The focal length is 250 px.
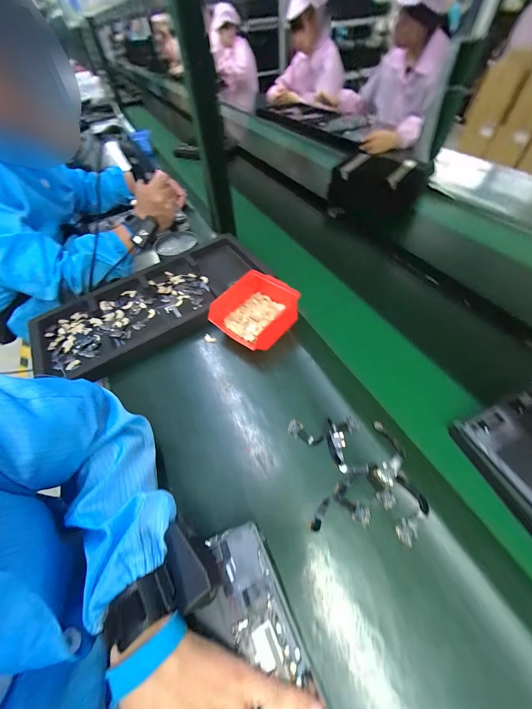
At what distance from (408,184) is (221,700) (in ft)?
3.418

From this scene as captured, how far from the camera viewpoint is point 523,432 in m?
0.337

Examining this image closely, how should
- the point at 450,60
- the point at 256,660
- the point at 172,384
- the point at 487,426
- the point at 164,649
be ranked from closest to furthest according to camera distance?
1. the point at 164,649
2. the point at 256,660
3. the point at 487,426
4. the point at 172,384
5. the point at 450,60

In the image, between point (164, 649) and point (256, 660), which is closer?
point (164, 649)

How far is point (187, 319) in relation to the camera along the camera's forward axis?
19.73 inches

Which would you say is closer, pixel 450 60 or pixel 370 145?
pixel 450 60

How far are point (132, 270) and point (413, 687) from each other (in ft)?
2.502

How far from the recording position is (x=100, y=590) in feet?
0.703

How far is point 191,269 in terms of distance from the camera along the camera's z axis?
0.594 metres

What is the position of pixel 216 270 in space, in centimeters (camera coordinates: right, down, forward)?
(-12.3, -20.9, 63.4)

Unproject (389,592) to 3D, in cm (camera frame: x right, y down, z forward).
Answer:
(13.1, 25.2, 27.0)

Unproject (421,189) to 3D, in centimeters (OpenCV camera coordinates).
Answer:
(46.0, -48.7, 75.2)

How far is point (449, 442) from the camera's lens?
0.356 metres

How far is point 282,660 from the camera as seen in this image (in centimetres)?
23.5

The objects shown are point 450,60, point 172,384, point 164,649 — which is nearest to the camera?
point 164,649

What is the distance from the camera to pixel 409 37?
93.0cm

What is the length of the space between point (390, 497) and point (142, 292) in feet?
1.980

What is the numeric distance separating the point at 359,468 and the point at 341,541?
8.6 centimetres

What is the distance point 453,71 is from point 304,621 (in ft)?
3.570

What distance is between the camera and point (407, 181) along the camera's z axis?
73.8cm

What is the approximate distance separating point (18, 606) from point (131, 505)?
0.315 feet

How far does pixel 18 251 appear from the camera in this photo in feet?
1.621

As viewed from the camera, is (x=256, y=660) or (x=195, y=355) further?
(x=195, y=355)
